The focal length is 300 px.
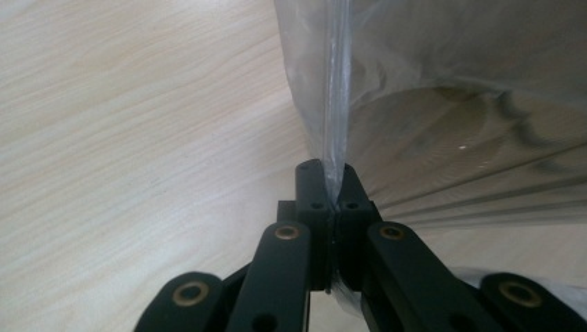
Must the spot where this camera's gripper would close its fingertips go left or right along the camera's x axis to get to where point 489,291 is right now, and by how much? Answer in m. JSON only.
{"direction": "right", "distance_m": 0.027}

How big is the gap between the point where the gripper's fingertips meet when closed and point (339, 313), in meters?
0.14

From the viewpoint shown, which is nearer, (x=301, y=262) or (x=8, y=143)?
(x=301, y=262)

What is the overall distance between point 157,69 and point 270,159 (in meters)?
0.12

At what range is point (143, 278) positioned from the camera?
0.653 feet

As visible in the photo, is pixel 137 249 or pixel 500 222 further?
pixel 500 222

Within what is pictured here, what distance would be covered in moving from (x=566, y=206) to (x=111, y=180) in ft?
1.18

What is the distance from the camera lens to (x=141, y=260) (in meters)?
0.20

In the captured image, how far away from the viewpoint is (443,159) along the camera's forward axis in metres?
0.25

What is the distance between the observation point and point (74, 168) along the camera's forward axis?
214mm

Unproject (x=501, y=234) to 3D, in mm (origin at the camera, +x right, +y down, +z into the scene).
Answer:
(164, 54, 234)

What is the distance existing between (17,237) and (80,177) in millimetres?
52

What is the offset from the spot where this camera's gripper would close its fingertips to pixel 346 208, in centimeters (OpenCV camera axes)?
(0.5, 0.4, -3.2)

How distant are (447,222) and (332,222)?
7.41 inches

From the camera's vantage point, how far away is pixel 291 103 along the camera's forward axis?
0.819ft

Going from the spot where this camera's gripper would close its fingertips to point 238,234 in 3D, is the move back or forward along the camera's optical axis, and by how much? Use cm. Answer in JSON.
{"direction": "forward", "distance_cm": 10.1}

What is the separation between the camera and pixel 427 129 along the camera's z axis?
258mm

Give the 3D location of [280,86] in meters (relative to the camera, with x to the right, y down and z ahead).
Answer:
(-0.011, -0.067, 0.253)

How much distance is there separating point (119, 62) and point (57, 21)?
0.07m

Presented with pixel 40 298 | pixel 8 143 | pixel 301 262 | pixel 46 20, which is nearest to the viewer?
pixel 301 262

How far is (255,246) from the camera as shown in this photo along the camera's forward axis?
213 millimetres

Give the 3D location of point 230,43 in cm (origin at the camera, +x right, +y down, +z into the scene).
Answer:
(-5.5, -10.7, 26.1)

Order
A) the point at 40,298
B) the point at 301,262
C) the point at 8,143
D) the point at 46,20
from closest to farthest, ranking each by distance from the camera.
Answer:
the point at 301,262, the point at 40,298, the point at 8,143, the point at 46,20

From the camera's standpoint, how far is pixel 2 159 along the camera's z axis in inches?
8.27

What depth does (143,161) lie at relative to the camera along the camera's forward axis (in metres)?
0.22

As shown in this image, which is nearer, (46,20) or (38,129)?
(38,129)

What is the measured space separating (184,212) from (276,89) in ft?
0.40
